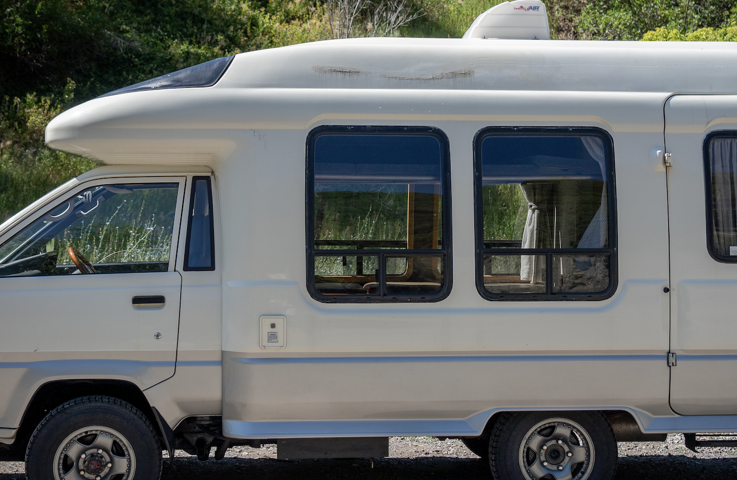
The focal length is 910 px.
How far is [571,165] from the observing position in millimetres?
5699

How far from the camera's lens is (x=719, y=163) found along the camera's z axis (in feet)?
18.7

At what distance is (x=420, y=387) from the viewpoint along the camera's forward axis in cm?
556

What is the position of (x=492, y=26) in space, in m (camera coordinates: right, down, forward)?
(0.87, -1.50, 6.36)

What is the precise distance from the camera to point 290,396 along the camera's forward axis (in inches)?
218

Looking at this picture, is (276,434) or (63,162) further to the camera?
(63,162)

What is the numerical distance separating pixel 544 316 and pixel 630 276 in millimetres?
593

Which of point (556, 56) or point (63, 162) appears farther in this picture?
point (63, 162)

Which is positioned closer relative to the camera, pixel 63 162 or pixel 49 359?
pixel 49 359

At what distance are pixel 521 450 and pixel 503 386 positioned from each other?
500 mm

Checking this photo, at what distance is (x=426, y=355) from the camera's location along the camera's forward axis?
5.56 m

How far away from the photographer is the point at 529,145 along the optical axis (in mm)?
5678

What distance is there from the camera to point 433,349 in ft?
18.2

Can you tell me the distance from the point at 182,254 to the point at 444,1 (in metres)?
20.6

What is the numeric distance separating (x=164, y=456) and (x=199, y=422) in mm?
1978

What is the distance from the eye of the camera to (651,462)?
735 cm

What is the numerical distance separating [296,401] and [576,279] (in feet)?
6.21

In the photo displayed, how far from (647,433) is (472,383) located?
3.90 feet

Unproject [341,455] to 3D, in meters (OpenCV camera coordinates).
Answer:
(-0.17, 1.37, 5.74)

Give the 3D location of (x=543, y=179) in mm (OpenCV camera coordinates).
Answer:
(1111, -384, 5725)

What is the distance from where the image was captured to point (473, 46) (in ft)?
19.2
